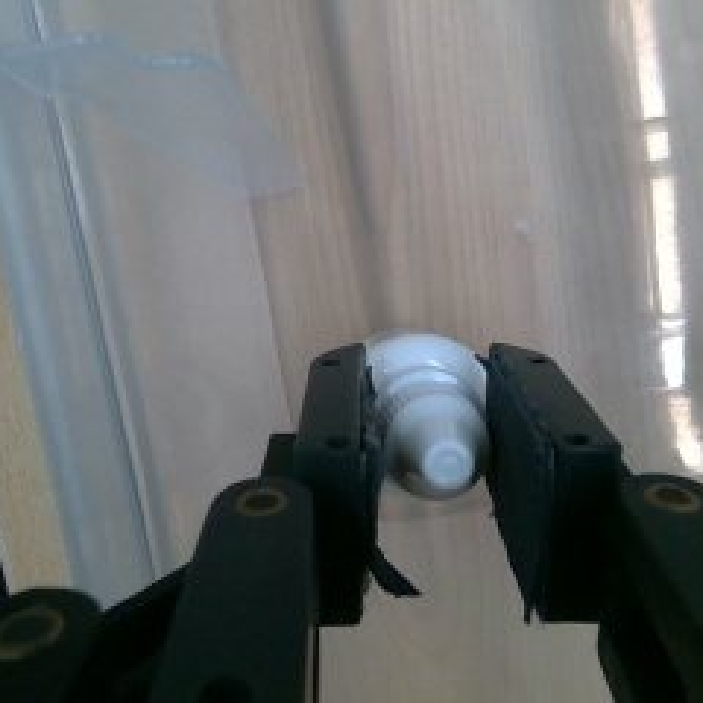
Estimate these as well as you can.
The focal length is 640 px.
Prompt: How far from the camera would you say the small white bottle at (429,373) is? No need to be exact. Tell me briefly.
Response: Looks like 10 cm.

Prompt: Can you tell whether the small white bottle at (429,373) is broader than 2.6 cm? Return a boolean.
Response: False

